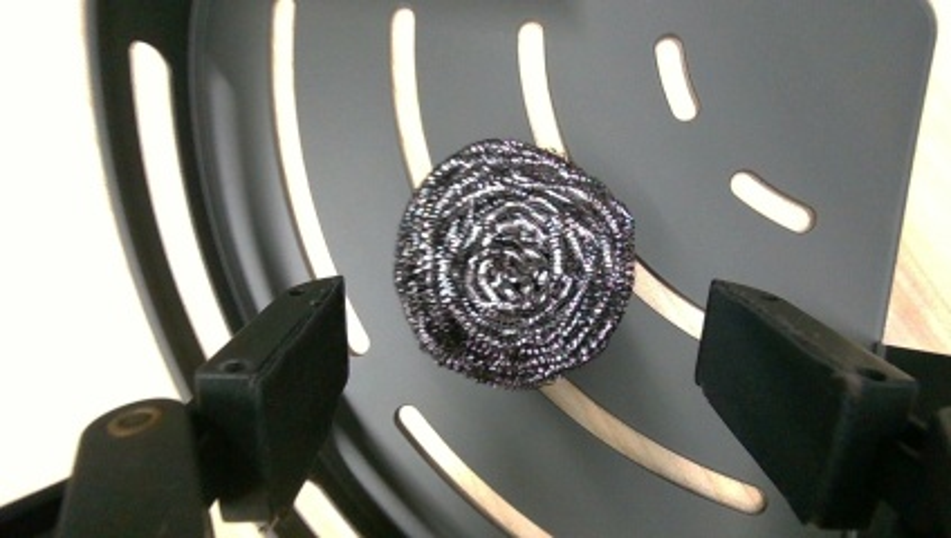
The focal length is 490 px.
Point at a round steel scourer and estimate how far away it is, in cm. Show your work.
Pixel: (512, 274)
Opposite edges: (405, 213), (619, 320)
Apparent size = sqrt((619 - 405)^2 + (320 - 213)^2) = 239 px
Real size: about 5.8 cm
Distance = focal length * real size / apparent size = 490 * 5.8 / 239 = 11.9 cm
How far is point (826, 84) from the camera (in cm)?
14.0
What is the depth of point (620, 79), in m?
0.15
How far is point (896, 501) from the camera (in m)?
0.06
